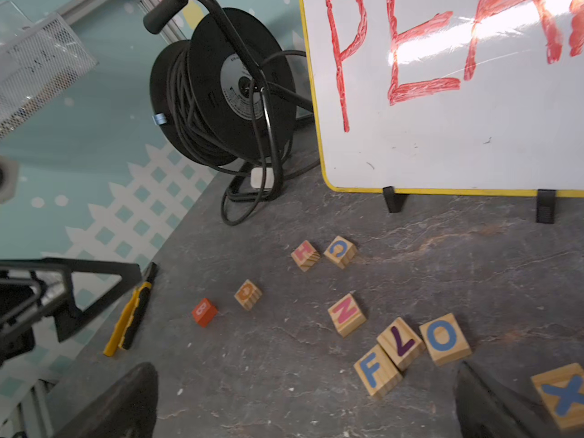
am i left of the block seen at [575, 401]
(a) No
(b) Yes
(b)
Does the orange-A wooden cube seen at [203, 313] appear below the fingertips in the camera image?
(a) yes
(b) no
(b)
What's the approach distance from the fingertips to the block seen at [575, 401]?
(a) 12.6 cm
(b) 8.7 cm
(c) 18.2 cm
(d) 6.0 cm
(d)
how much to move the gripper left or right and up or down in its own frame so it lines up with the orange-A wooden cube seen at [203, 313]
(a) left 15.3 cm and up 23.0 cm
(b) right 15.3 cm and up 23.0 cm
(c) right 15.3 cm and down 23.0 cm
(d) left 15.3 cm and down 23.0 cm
(d)
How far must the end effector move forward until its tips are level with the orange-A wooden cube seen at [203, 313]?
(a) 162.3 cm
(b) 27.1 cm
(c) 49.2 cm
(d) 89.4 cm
(b)
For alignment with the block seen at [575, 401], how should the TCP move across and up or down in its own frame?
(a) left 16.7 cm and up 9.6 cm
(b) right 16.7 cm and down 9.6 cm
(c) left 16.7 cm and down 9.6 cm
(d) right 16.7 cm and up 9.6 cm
(b)
